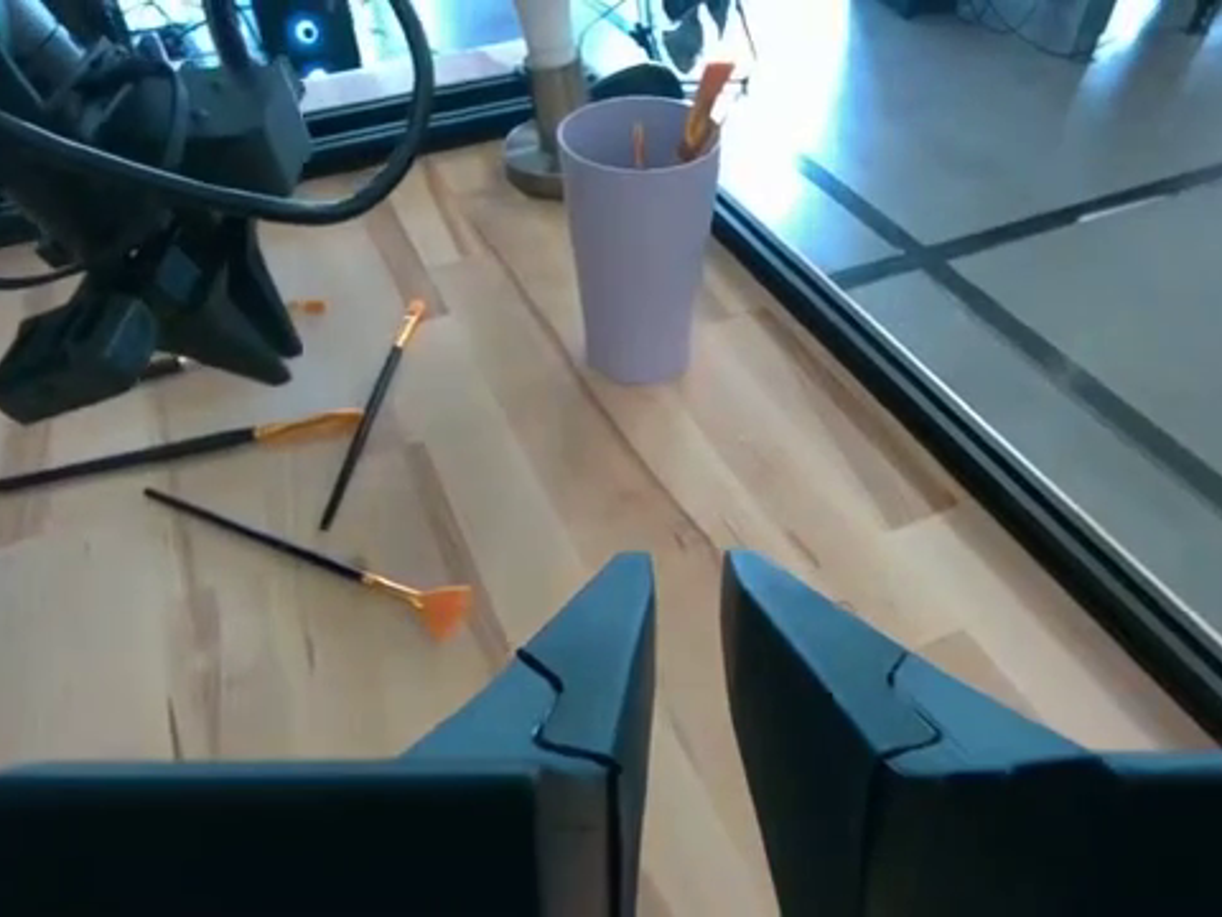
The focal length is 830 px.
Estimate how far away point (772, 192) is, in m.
2.28
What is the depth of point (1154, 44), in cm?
293.4
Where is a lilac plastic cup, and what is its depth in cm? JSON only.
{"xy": [637, 207], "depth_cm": 36.9}
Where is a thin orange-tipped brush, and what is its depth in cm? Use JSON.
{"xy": [439, 602], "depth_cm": 35.5}
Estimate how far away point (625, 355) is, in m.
0.44
